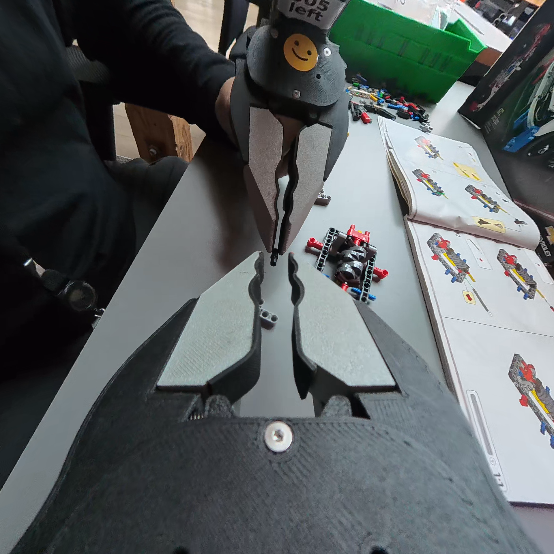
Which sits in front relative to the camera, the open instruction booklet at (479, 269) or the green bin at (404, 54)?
The open instruction booklet.
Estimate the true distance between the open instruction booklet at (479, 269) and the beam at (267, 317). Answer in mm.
Approximately 262 millimeters.
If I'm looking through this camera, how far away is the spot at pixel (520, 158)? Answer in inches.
Approximately 15.5 inches.
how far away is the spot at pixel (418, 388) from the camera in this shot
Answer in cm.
Approximately 6.3 centimeters.
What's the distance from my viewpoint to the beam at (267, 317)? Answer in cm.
Approximately 18.6 centimeters.
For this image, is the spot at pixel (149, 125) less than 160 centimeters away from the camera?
Yes.
